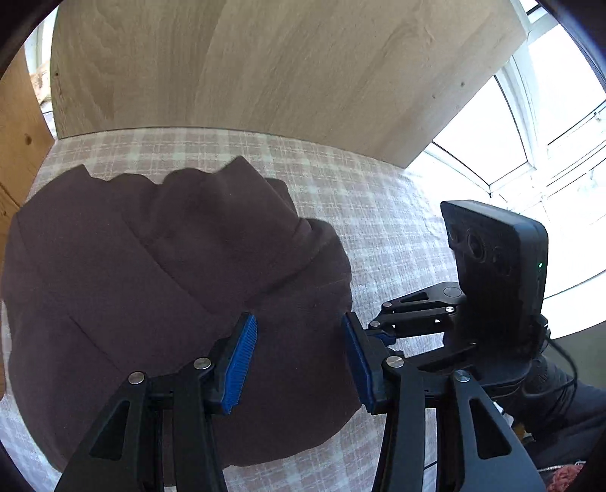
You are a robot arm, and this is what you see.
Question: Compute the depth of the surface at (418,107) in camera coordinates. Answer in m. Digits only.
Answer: 0.254

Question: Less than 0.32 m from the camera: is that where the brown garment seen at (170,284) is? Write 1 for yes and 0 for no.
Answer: 1

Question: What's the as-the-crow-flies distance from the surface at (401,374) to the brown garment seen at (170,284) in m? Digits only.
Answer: 0.140

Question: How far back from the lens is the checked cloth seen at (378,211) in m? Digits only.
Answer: 0.281

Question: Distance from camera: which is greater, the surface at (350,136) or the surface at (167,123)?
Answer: surface at (350,136)

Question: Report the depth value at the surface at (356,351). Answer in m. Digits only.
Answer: 0.090

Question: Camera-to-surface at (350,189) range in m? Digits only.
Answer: 0.270

